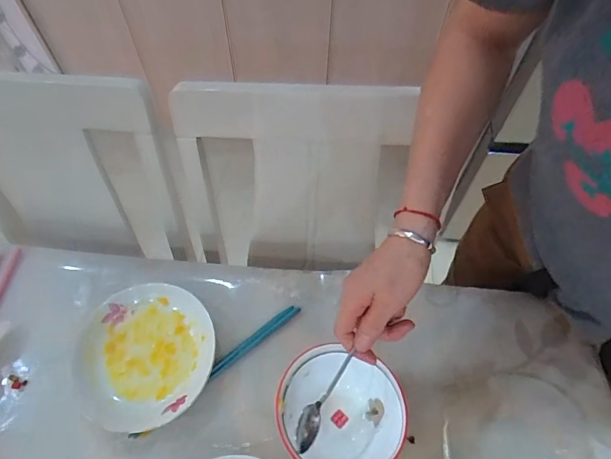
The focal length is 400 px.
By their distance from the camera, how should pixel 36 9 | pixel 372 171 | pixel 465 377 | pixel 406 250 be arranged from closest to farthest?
1. pixel 406 250
2. pixel 465 377
3. pixel 372 171
4. pixel 36 9

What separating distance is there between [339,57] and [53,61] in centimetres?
114.0

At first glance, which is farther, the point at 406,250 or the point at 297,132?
the point at 297,132

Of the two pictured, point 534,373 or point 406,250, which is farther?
point 534,373

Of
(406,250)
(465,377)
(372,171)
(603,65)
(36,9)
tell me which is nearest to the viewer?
(603,65)

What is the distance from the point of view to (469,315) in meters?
0.528

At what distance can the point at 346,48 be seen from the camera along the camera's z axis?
1437 millimetres

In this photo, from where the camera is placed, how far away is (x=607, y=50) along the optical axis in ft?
0.775

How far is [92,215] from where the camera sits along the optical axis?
25.43 inches

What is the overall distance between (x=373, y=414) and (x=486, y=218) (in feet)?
1.004

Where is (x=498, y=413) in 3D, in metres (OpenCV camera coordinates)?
(0.212, 0.203, 0.470)

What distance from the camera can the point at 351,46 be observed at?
143.8cm

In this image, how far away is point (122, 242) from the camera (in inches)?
26.72

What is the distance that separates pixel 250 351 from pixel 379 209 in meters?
0.267

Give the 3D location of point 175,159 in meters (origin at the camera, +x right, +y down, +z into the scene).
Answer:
(-0.188, -0.101, 0.564)

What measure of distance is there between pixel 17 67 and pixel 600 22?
6.321 feet

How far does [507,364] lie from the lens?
1.641 ft

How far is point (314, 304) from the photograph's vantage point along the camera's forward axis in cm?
53.0

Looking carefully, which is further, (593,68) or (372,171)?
(372,171)

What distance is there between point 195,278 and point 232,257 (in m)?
0.122

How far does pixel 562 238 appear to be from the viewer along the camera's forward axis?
13.86 inches

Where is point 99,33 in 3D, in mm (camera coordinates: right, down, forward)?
(-777, -739, 1453)

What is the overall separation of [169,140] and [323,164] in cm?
21.2
